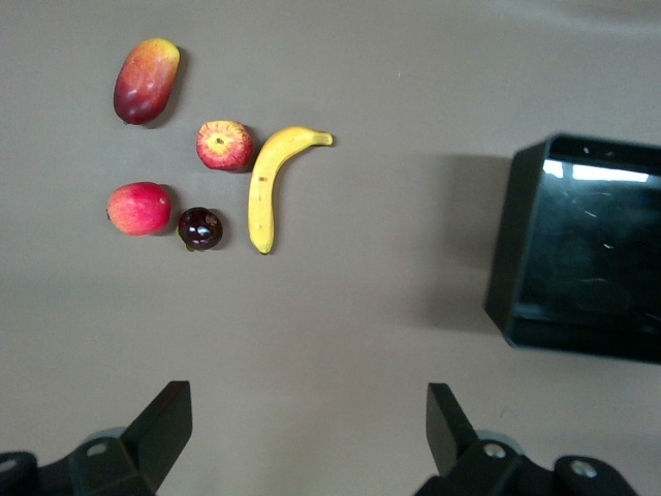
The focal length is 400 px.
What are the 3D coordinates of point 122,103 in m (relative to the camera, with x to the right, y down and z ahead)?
(-0.279, -0.196, 0.524)

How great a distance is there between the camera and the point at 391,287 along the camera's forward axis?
59.5cm

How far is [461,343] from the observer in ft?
1.98

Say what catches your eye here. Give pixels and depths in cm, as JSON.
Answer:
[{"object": "banana", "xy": [266, 185], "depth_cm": 54.5}]

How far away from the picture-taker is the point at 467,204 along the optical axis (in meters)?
0.57

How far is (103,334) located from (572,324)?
71.6 centimetres

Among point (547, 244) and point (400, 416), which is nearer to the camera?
point (547, 244)

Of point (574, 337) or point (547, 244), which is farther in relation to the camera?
point (547, 244)

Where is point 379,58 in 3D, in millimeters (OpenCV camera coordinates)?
(63, -268, 550)

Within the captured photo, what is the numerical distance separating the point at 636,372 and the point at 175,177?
0.75 m

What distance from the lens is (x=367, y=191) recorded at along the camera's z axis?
1.891ft

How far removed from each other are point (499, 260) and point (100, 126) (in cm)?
60.1

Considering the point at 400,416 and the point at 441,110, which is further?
the point at 400,416

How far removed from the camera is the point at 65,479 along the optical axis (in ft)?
0.33

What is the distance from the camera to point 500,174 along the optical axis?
22.26 inches

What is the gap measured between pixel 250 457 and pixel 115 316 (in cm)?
31.0

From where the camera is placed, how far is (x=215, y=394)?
2.065 feet

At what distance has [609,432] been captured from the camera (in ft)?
2.01
